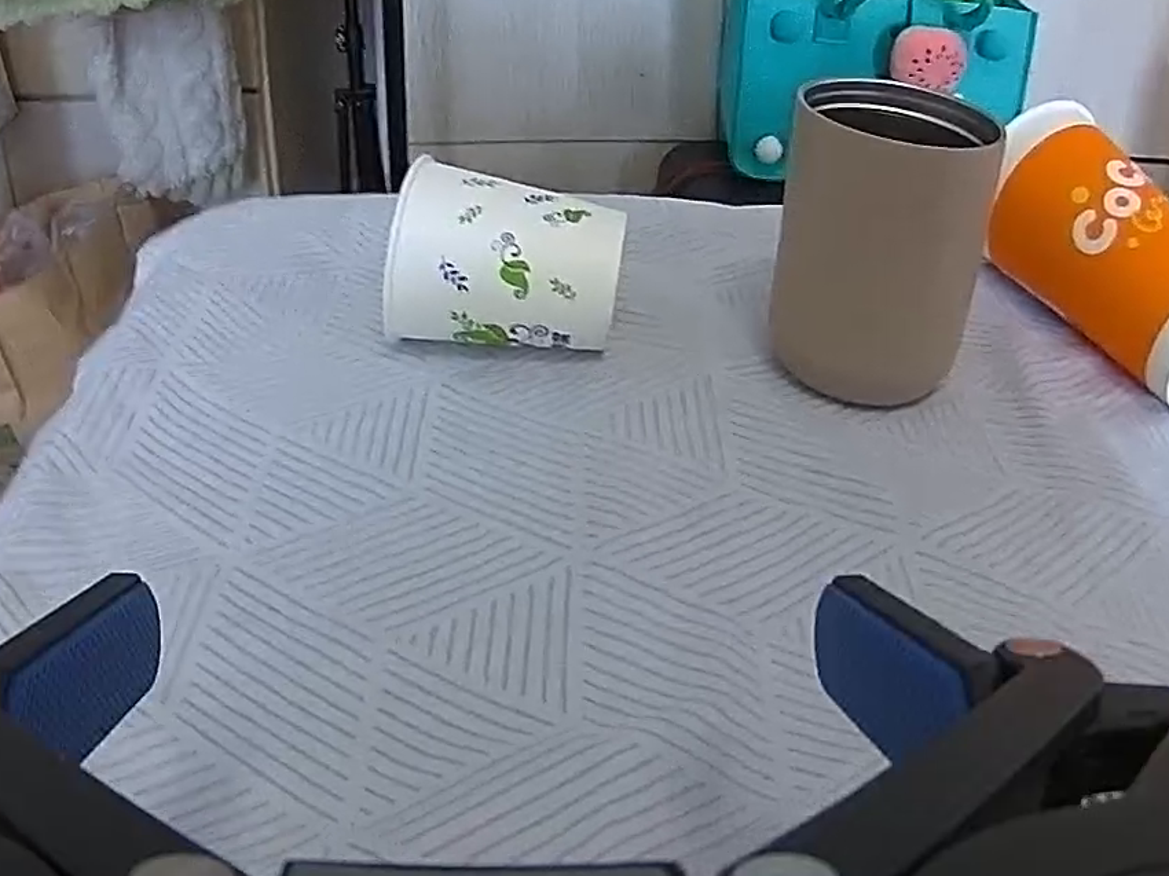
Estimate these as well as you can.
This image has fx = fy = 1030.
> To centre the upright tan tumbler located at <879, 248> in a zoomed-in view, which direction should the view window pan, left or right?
Right.
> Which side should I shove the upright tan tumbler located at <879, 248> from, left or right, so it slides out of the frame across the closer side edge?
Left.
